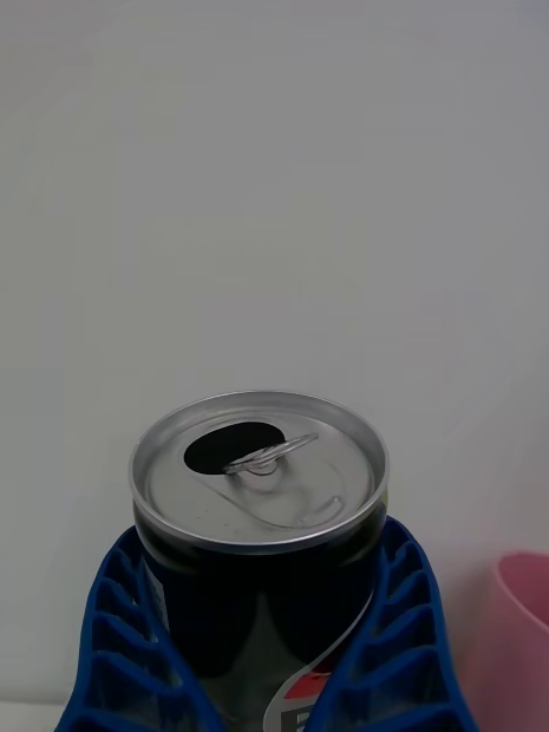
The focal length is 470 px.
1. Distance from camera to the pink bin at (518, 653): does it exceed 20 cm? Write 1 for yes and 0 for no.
1
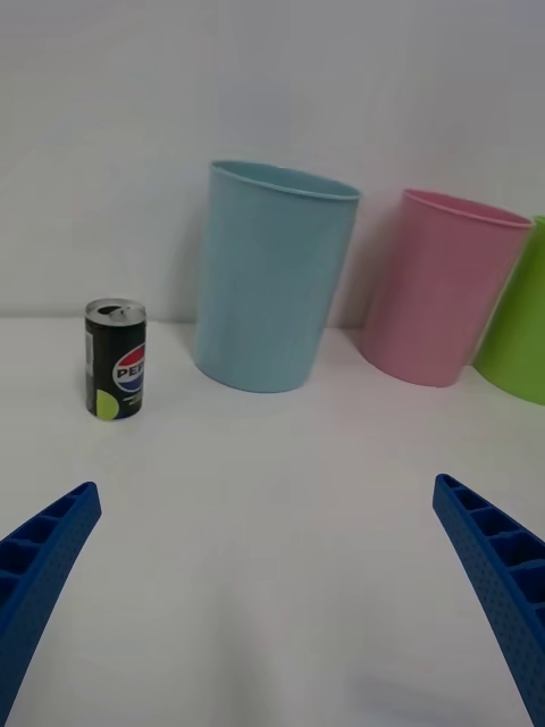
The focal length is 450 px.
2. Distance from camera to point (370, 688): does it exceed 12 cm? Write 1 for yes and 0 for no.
1
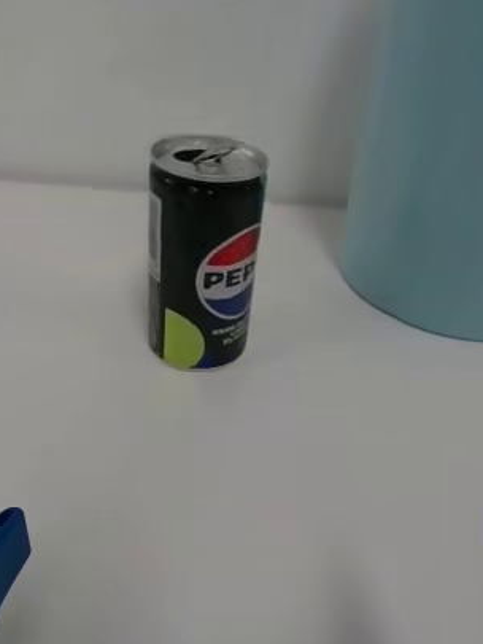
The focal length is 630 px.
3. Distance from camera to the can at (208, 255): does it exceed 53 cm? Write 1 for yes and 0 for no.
0
